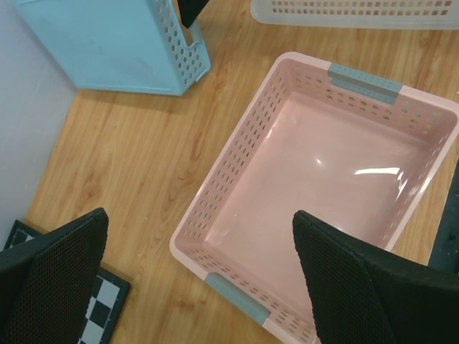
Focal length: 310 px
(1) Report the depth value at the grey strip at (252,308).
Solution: 13.2 in
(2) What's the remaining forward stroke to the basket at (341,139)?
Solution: 9.0 in
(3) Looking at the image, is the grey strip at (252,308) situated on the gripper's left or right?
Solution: right
